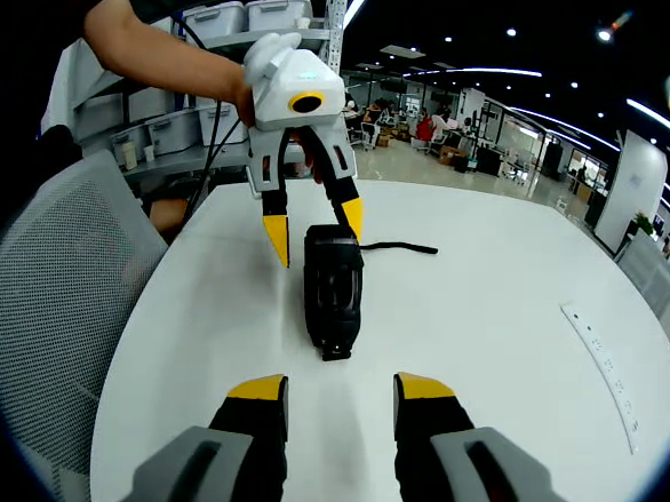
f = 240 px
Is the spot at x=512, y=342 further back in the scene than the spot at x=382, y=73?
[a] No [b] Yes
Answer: [a]
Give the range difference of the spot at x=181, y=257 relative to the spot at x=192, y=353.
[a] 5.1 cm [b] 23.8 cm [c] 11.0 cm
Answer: [c]
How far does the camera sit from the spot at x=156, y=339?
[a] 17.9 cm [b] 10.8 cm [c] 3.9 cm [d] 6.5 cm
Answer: [a]
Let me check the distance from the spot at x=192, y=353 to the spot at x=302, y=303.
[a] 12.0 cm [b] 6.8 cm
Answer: [a]
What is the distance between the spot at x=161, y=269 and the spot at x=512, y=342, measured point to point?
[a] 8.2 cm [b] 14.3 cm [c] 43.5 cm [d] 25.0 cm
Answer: [c]
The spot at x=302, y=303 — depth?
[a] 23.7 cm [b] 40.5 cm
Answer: [a]
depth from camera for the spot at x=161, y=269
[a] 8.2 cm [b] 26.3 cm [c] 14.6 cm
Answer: [b]
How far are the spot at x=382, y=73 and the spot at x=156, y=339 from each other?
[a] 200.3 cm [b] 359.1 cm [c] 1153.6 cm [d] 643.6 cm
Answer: [d]
